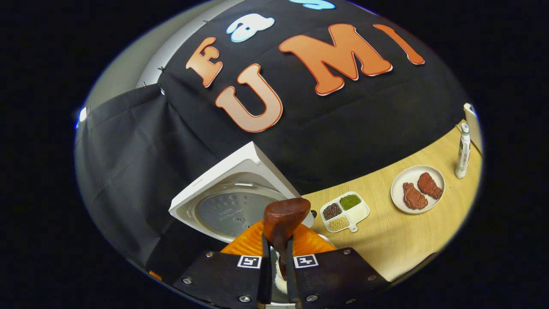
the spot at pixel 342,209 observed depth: 43.4 centimeters.
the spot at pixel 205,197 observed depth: 19.3 centimeters.
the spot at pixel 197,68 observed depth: 55.5 centimeters.
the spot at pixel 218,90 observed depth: 61.4 centimeters.
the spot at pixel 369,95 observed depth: 38.9 centimeters.
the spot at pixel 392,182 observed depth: 37.1 centimeters.
